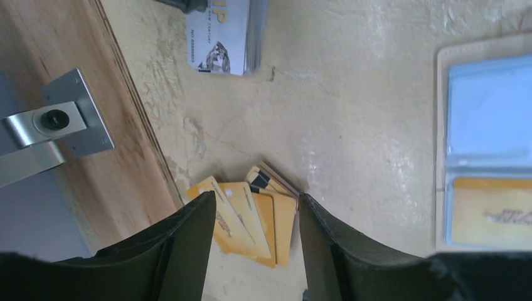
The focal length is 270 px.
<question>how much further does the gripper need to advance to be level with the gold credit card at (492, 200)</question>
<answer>About 1.9cm.</answer>
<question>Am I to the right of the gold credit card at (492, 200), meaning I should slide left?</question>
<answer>no</answer>
